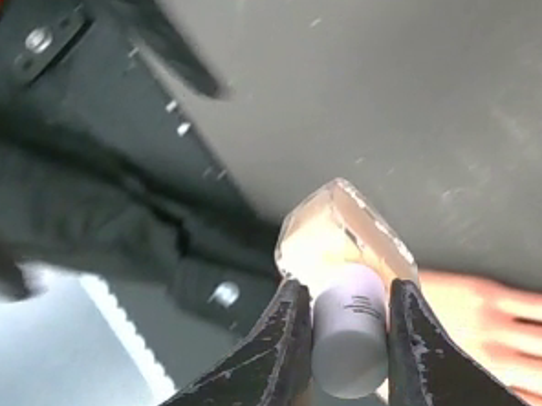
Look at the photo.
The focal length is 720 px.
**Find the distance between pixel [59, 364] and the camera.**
52 cm

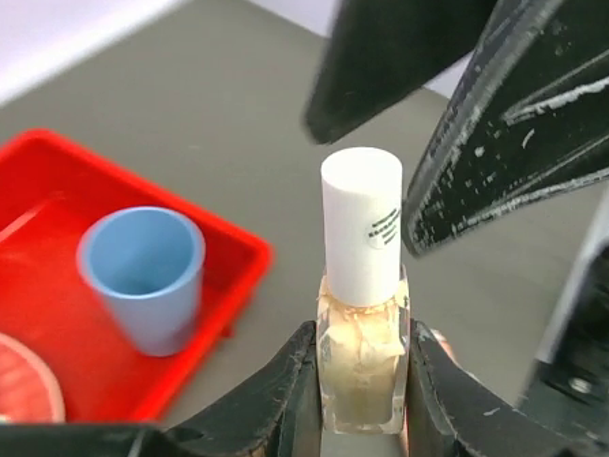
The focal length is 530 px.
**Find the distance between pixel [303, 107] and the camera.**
76 cm

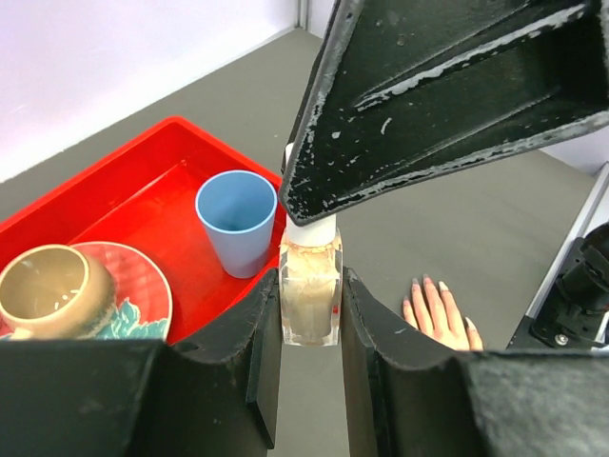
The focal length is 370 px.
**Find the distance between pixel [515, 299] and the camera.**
50 cm

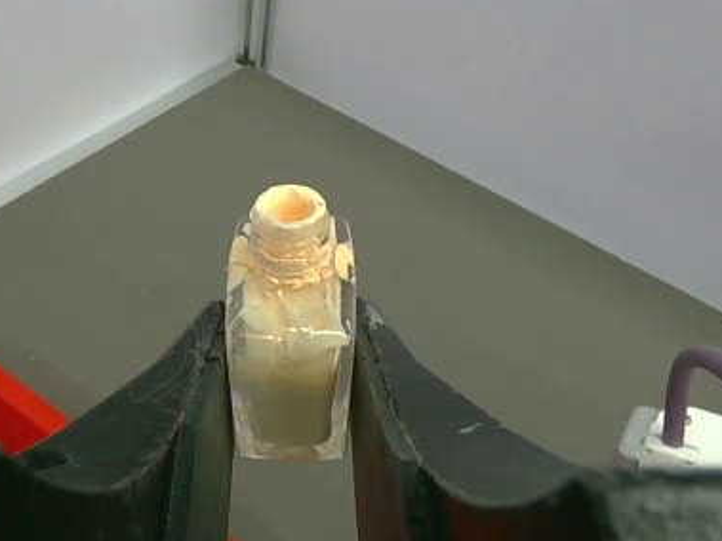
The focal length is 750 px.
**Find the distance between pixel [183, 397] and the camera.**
9 cm

